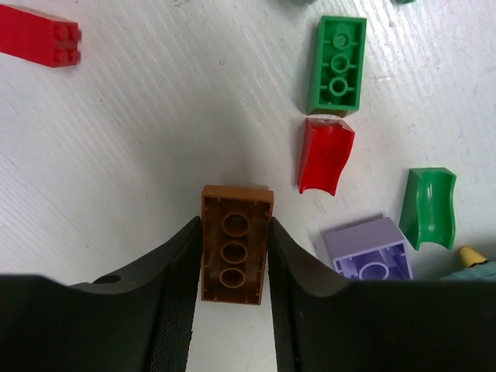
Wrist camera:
**Question:** Which of the green brick at (338, 63) or the lilac brick at (367, 251) has the larger y coordinate if y increases upward in the image? Return JSON.
**Answer:** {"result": "the green brick"}

**Question:** In a y-up frame laid over the photo, is the y component of the offset vector from the green brick at (338, 63) toward the lilac brick at (367, 251) positive or negative? Return JSON.
**Answer:** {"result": "negative"}

**Question:** To blur out the lilac brick at (367, 251) for privacy, which half of the image can stay sharp, left or right? Return JSON.
**Answer:** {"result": "left"}

**Question:** Would the lilac brick at (367, 251) have to move rightward in the picture to reach its centre? Return JSON.
**Answer:** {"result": "no"}

